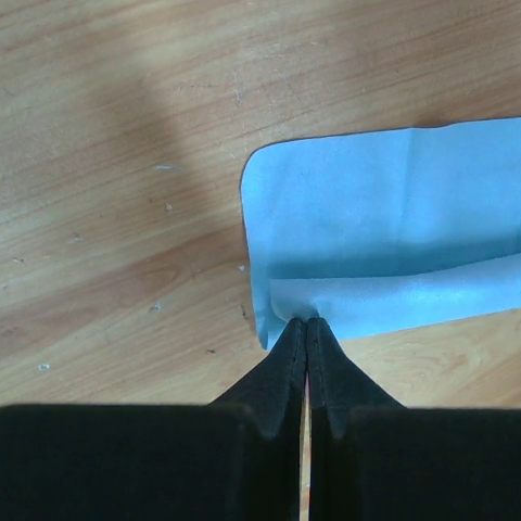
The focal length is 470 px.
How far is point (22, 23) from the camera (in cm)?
10.6
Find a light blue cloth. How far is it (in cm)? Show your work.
Pixel: (413, 221)
Endpoints: (418, 129), (439, 321)
Apparent span = sqrt((439 - 418)**2 + (321 - 129)**2) = 193 px
Actual span ~ 6.9 cm
Depth = focal length * actual span / apparent span = 470 * 6.9 / 193 = 16.8 cm
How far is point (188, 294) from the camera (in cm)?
15.1
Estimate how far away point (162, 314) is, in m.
0.15
